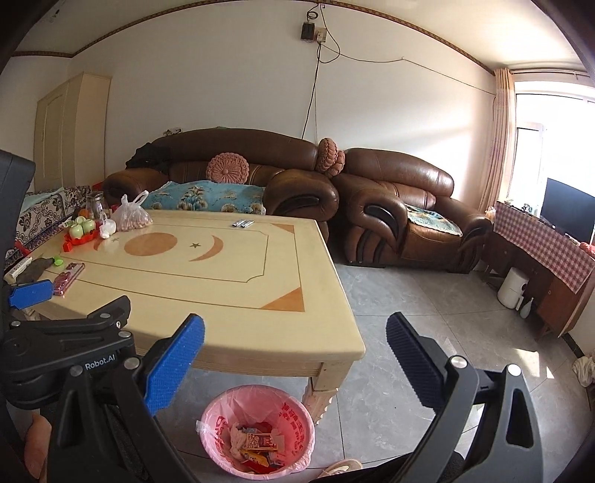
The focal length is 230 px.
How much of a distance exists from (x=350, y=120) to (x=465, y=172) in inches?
63.85

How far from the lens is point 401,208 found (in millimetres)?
1490

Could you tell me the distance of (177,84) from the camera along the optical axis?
1709 mm

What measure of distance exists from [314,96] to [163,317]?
2.27m

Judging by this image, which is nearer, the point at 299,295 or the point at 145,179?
the point at 299,295

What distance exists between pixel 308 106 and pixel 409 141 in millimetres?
1141

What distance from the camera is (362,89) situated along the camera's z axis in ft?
6.02

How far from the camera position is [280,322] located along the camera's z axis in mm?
469

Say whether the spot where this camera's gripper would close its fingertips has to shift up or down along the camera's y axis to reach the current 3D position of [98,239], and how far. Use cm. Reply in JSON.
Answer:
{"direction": "up", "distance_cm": 8.2}

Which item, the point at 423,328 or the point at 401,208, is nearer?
the point at 423,328

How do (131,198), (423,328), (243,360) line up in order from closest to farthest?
(243,360), (423,328), (131,198)

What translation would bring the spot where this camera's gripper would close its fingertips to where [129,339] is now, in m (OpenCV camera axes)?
(-0.084, 0.008, -0.043)

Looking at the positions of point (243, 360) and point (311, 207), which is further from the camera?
point (311, 207)

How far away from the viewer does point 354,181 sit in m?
1.71

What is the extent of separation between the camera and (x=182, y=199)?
4.635ft

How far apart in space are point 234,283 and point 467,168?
302.4 centimetres

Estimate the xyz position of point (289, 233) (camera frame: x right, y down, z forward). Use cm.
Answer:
(-2.2, -7.1, 92.7)

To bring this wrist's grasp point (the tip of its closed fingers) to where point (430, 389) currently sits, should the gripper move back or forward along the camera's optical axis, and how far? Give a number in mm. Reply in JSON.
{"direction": "back", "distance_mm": 60}

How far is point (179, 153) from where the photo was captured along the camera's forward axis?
181.3cm

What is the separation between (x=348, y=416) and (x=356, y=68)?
2739mm

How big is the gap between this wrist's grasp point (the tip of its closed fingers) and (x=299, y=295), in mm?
442

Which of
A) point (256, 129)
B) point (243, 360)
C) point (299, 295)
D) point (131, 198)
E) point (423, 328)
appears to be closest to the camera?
point (243, 360)

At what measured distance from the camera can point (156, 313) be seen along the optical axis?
0.42 metres

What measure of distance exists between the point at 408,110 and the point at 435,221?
1318 millimetres

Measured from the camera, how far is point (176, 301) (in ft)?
1.55

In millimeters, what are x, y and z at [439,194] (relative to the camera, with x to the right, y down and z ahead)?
(1550, -610, 2041)

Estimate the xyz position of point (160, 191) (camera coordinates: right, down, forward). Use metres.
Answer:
(-1.029, -0.453, 1.492)
